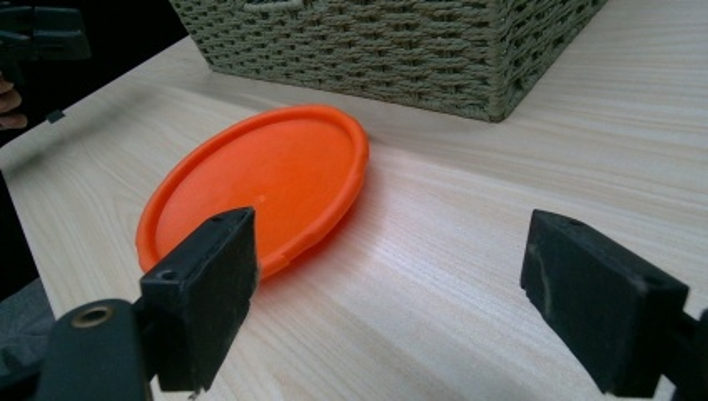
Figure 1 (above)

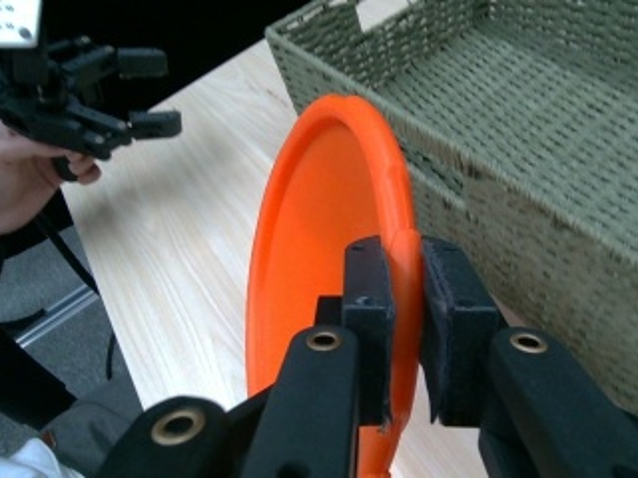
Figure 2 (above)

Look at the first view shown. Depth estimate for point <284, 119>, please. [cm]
26.6 cm.

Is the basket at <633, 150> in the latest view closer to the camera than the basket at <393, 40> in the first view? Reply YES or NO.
NO.

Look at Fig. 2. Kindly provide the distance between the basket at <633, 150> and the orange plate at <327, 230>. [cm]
28.5 cm.

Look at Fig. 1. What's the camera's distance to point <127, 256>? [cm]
24.0 cm.

